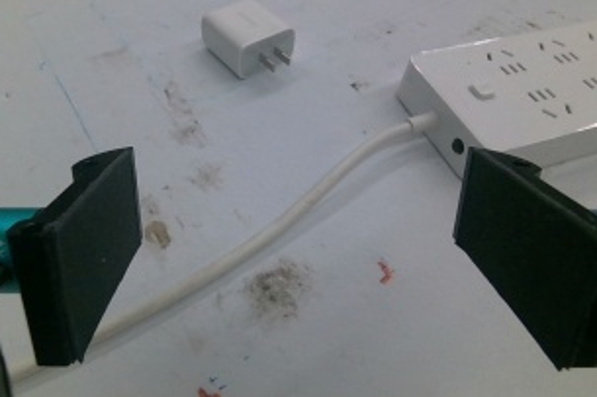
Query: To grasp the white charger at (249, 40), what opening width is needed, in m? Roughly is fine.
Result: approx. 0.05 m
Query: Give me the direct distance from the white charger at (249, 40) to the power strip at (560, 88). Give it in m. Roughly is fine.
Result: approx. 0.19 m
